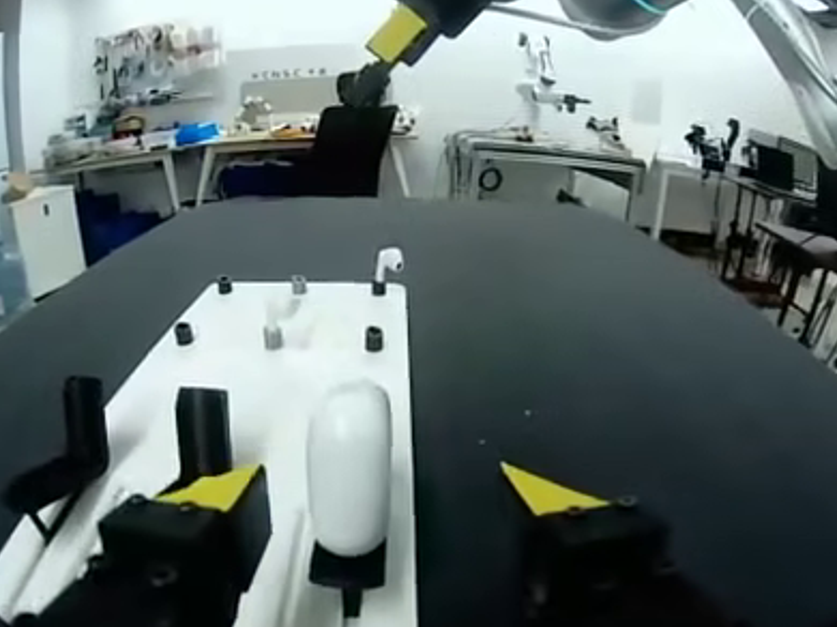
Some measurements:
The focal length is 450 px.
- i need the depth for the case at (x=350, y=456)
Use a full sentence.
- Looking through the camera, the case at (x=350, y=456) is about 112 millimeters away.
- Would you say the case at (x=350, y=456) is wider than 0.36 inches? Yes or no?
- Yes.
